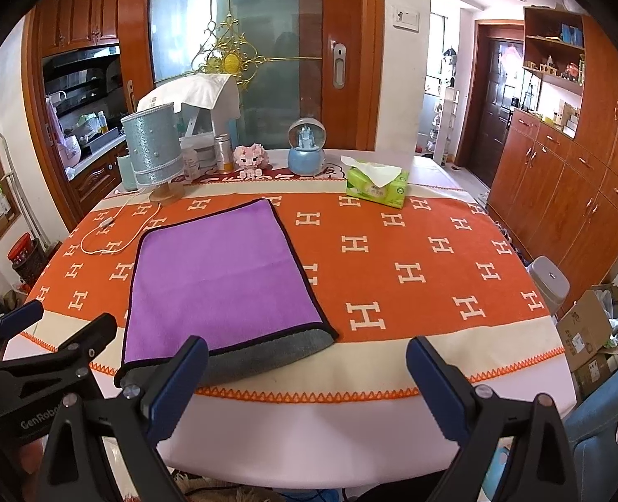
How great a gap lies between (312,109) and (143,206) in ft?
2.048

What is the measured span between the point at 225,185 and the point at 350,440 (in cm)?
61.2

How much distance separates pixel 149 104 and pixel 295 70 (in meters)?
0.482

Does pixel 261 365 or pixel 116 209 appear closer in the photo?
pixel 261 365

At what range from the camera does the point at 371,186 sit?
20.49 inches

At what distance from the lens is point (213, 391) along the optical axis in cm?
24.5

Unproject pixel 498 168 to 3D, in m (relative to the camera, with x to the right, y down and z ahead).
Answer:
(1.682, -0.759, 1.690)

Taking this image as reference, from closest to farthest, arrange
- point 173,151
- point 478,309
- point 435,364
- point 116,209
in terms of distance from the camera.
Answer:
point 435,364, point 478,309, point 173,151, point 116,209

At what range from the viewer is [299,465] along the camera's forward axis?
186 millimetres

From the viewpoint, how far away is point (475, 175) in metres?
2.664

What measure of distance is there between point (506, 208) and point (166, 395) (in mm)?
2399

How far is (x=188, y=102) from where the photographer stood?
548 millimetres

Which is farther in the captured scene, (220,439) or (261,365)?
(261,365)

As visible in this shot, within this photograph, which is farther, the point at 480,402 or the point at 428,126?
the point at 428,126

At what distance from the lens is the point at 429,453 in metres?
0.185

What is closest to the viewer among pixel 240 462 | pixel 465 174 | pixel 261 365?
pixel 240 462

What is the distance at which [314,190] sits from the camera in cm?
58.8

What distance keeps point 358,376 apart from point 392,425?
2.90 inches

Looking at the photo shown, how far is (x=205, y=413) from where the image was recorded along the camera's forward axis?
0.223 metres

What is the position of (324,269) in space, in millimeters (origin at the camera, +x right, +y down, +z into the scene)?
(25, 30, 394)

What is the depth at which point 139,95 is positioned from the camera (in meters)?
0.660

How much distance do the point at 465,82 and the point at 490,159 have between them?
1.069 meters

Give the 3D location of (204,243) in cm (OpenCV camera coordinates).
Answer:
(-19.0, -1.5, 43.2)
